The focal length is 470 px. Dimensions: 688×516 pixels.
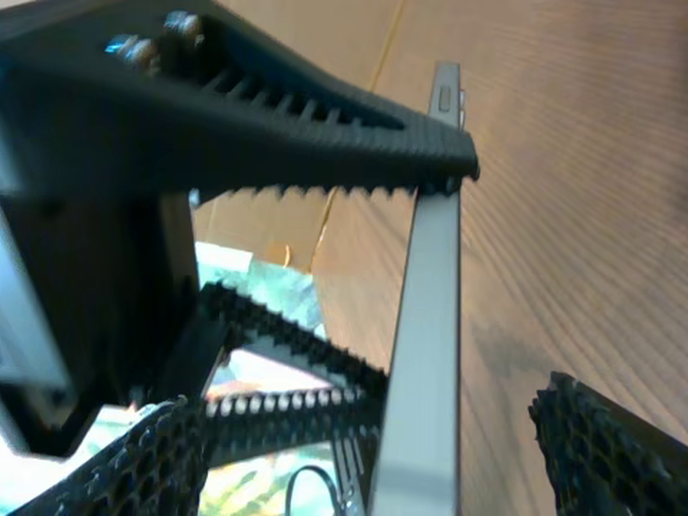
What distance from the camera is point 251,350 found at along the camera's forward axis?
0.15 metres

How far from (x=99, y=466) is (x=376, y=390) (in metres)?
0.08

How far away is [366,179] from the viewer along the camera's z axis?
79 mm

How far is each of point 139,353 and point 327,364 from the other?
0.06 m

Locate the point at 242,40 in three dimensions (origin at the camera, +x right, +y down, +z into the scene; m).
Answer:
(-0.021, -0.044, 0.095)

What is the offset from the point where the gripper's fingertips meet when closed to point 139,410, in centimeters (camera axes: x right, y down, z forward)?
(-5.9, 0.9, 3.7)

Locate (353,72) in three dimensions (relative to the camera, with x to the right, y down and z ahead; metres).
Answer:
(0.014, -0.268, 0.669)

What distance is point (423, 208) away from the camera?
84mm

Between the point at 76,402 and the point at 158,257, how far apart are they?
0.04 meters

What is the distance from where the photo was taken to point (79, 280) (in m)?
0.09

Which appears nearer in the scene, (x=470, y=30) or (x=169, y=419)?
(x=169, y=419)

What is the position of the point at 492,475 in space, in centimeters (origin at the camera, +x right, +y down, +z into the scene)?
(8.8, 12.8, 27.2)

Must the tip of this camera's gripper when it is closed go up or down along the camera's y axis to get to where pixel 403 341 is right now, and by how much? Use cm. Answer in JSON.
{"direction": "up", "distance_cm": 2.2}

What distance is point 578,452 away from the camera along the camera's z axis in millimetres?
75

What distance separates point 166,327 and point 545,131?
0.25 m

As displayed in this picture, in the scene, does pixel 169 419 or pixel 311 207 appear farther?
pixel 311 207

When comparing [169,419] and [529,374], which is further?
[529,374]

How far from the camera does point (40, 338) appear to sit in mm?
86

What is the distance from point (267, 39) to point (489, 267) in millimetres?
254

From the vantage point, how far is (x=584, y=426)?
76 millimetres

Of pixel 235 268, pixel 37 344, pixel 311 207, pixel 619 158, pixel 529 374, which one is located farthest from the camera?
pixel 235 268

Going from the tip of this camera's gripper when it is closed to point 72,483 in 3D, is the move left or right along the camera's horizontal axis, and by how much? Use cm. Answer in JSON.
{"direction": "left", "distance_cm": 3.9}

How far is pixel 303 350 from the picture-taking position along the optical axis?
148 mm

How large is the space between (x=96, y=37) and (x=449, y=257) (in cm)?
6.6

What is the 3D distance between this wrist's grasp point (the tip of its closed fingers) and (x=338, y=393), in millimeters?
42

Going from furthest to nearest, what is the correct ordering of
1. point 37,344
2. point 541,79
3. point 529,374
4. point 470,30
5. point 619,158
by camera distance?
point 470,30
point 541,79
point 529,374
point 619,158
point 37,344

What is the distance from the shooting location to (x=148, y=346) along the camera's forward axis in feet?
0.46
